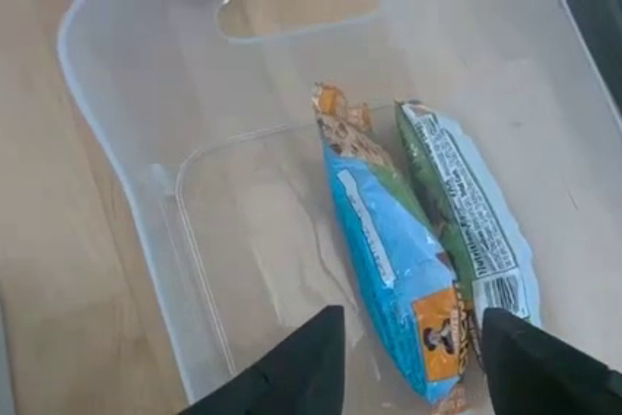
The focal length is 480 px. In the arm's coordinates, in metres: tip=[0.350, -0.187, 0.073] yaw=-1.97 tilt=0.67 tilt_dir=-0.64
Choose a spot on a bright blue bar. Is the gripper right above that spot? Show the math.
Bright blue bar: at (390, 278)
Spot straight below the gripper: (355, 369)
Gap right in the image ≈ 0.008 m
Gap up in the image ≈ 0.030 m
Image right, in the arm's axes = (cos(yaw), sin(yaw)) = (cos(-1.97), sin(-1.97)) = (-0.389, -0.921)
Image up, in the arm's axes = (-sin(yaw), cos(yaw)) = (0.921, -0.389)
Move = gap right × image right + gap up × image up = 0.008 × (-0.389, -0.921) + 0.030 × (0.921, -0.389) = (0.025, -0.019) m
Goal = tip + move = (0.350, -0.187) + (0.025, -0.019) = (0.375, -0.206) m
Distance to move = √(0.025² + (-0.019)²) = 0.031 m
Lined up (within 0.02 m)? 0.031 ≥ 0.02, so no
